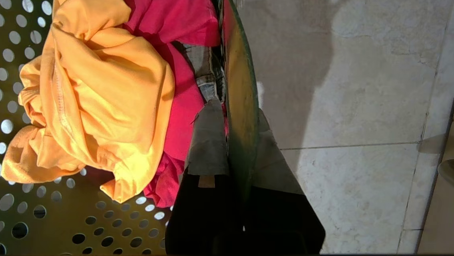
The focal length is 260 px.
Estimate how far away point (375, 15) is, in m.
0.410
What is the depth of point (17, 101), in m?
0.295
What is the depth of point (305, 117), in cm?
46.1
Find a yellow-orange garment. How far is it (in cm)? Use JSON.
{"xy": [95, 98], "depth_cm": 27.9}
